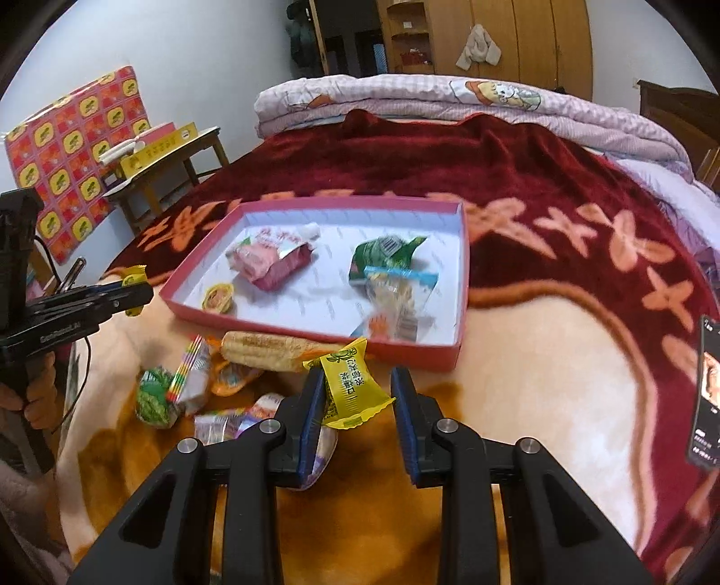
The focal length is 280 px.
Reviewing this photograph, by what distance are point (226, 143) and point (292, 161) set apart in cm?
162.9

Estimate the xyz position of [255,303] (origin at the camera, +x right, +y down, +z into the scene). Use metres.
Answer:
(-0.096, 0.001, 0.241)

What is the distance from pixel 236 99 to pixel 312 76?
1160mm

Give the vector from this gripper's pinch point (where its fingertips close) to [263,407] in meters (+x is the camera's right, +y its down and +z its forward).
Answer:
(-0.063, 0.029, 0.029)

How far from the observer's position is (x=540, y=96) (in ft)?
2.008

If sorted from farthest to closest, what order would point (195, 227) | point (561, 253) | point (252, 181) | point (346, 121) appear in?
point (346, 121) → point (252, 181) → point (195, 227) → point (561, 253)

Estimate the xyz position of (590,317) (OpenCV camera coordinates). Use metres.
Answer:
(0.202, 0.013, 0.182)

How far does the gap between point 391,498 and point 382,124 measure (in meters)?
0.814

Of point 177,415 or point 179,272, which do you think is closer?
point 177,415

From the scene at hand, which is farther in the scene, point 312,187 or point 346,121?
point 346,121

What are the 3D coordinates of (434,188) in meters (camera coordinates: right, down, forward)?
(0.101, -0.158, 0.354)

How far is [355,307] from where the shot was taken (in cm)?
22.2

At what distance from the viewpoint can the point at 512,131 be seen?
20.73 inches

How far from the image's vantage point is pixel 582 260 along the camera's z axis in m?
0.226

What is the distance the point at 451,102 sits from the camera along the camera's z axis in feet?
2.414

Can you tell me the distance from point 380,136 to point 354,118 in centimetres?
12.6

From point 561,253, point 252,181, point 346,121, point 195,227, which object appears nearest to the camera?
point 561,253

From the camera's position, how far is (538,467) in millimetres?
54

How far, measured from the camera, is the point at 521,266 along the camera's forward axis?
0.231 metres

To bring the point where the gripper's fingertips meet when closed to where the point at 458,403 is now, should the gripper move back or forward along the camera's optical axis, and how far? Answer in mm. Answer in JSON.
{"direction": "forward", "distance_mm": 32}

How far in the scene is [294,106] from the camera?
860 millimetres

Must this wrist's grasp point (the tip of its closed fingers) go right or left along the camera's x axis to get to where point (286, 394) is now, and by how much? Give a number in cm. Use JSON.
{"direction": "left", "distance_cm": 5.3}

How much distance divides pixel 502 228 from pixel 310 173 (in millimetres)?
346

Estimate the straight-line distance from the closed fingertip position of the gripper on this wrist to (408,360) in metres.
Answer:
0.053

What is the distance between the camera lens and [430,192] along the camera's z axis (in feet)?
1.128

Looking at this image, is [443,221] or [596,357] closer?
[596,357]

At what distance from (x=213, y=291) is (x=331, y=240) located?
0.434 feet
